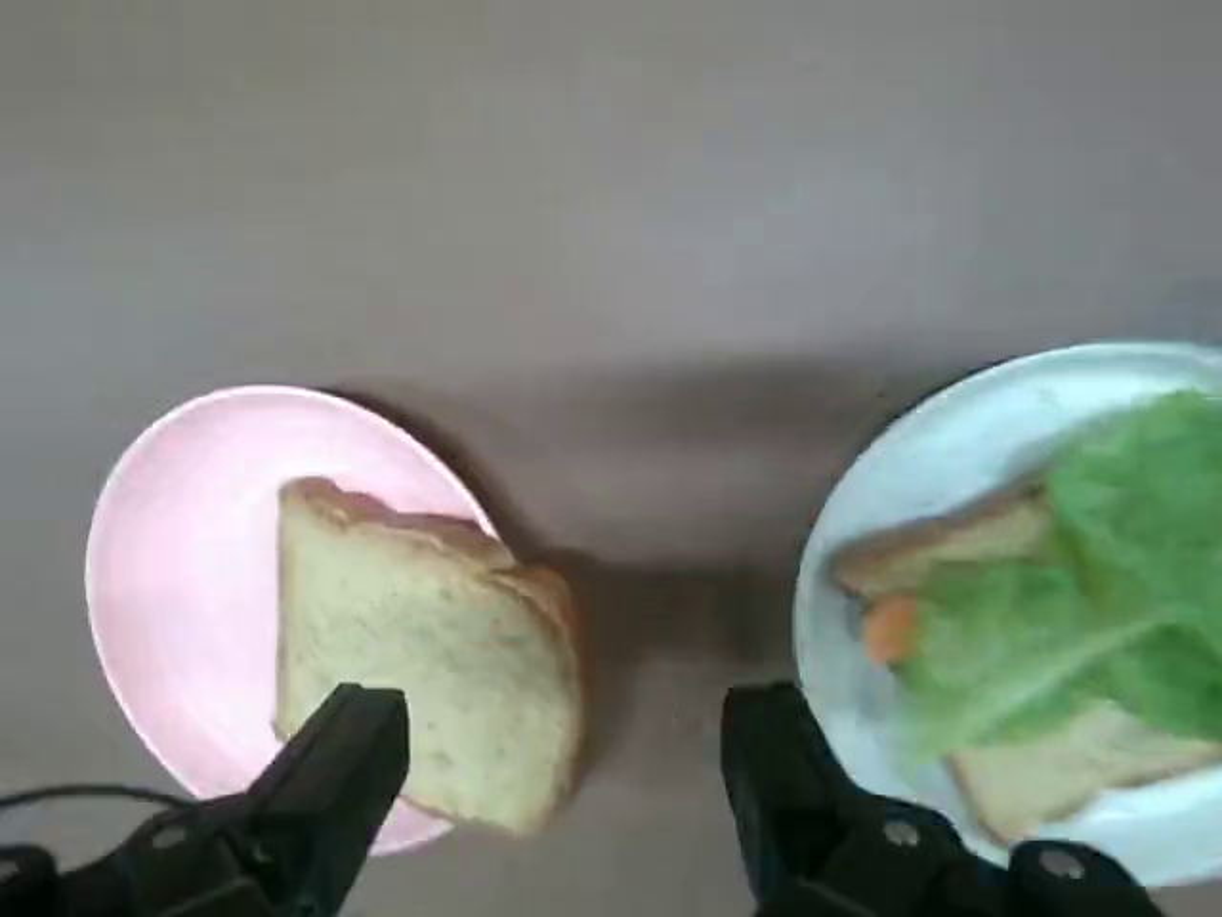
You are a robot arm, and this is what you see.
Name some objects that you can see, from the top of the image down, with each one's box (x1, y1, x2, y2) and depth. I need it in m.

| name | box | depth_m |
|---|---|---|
| white plate | [794, 342, 1222, 886] | 0.246 |
| pink plate | [86, 386, 493, 854] | 0.321 |
| green lettuce leaf | [899, 392, 1222, 755] | 0.212 |
| bread slice | [273, 480, 586, 833] | 0.254 |
| bread slice | [829, 485, 1222, 844] | 0.249 |
| orange carrot piece | [863, 594, 918, 665] | 0.241 |

